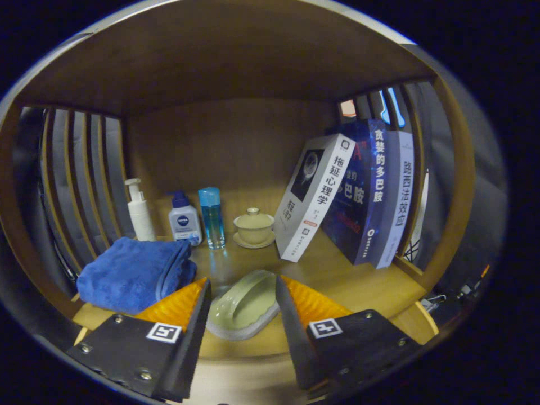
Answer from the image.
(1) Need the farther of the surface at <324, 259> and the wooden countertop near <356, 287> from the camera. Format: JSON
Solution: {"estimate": "surface at <324, 259>"}
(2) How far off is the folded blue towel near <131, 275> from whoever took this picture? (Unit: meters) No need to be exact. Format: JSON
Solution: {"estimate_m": 0.17}
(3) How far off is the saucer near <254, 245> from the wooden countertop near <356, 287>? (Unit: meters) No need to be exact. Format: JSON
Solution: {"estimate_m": 0.21}
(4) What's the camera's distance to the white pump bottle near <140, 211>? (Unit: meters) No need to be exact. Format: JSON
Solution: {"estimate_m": 0.30}
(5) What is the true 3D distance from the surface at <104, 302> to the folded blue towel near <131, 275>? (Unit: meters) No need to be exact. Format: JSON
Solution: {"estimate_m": 0.06}
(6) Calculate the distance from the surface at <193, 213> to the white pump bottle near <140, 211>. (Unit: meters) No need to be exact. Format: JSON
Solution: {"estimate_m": 0.11}
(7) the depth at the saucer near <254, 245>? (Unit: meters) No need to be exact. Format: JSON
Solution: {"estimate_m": 0.35}
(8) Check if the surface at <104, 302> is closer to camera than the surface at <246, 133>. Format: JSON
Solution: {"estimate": true}
